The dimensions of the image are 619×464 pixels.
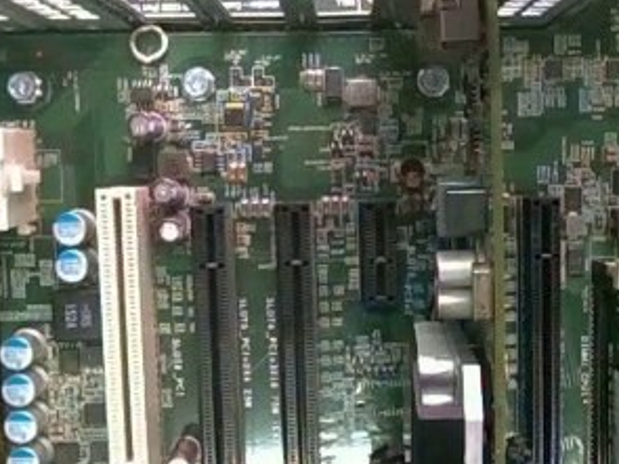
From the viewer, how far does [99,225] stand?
201mm

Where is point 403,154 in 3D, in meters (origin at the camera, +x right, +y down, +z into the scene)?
(0.024, -0.020, 0.208)

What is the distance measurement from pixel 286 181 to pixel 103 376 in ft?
0.22

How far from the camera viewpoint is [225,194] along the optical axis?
0.21 metres

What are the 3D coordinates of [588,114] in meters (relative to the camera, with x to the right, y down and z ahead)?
(0.071, -0.030, 0.205)

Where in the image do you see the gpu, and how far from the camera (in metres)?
[450,429], 0.138 metres

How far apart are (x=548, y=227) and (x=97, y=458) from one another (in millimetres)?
128

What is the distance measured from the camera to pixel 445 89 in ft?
0.68

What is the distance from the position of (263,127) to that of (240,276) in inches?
1.49

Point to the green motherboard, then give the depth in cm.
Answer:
[267,137], 20.9 cm

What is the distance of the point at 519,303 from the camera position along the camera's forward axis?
8.15 inches

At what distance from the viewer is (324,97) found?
20.8 centimetres

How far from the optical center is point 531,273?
20.5 centimetres

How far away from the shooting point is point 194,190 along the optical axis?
0.688 feet

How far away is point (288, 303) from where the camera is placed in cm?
21.2
